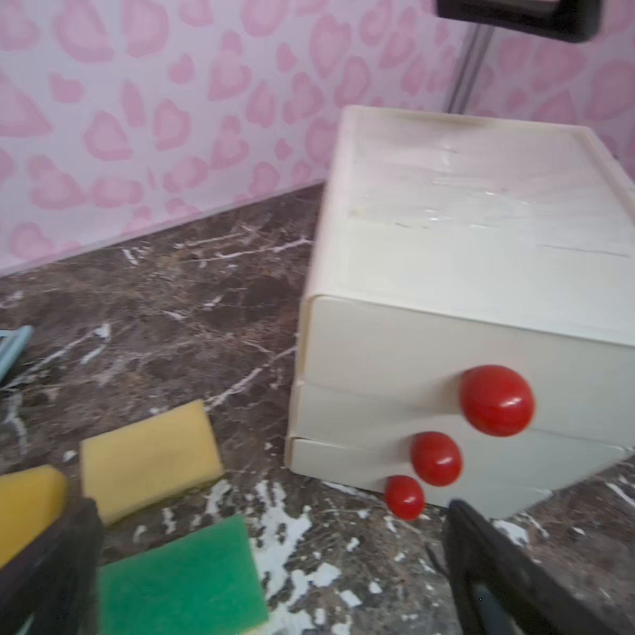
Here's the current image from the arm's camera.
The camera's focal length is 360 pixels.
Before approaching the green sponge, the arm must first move 0.06 meters to the left and 0.19 meters down.
